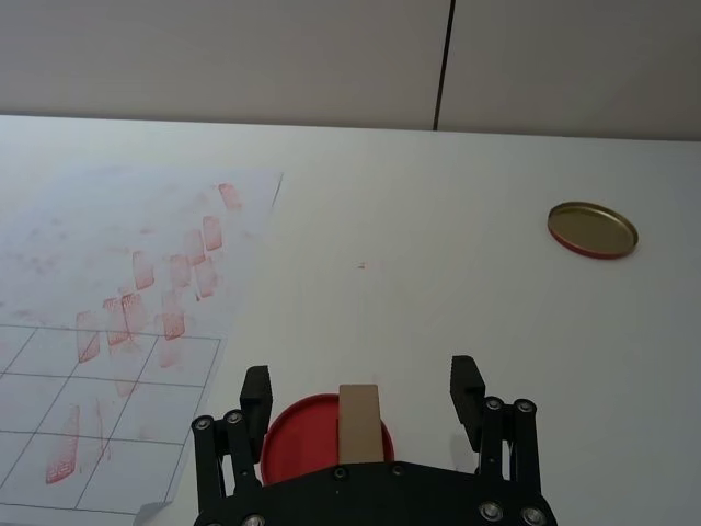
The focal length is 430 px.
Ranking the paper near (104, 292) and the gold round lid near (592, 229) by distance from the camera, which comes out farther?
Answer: The gold round lid
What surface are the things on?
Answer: A white tabletop
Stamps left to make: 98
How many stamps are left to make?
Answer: 98 stamps
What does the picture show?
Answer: A black gripper is over a tan block on a round red object, with a red-marked sheet of paper to the left and a gold round lid to the right.
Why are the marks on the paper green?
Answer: The marks on the paper are red, not green.
